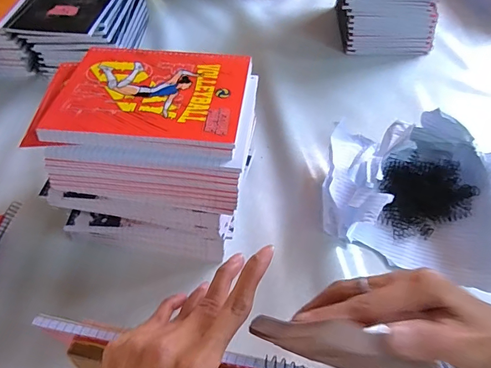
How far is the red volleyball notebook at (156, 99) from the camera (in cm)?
43.1
